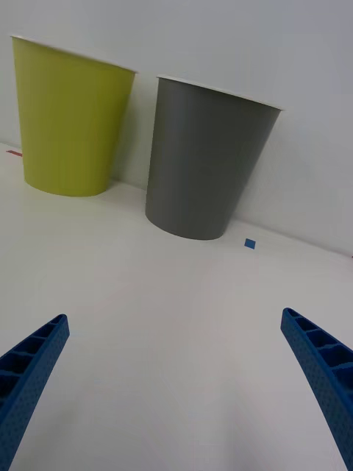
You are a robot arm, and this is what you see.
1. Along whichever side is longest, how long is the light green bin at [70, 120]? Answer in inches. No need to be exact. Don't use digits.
Nine inches
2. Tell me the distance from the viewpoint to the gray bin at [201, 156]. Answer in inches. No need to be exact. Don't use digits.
Seventeen inches
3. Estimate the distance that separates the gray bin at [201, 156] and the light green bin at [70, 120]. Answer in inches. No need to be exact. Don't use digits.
Nine inches
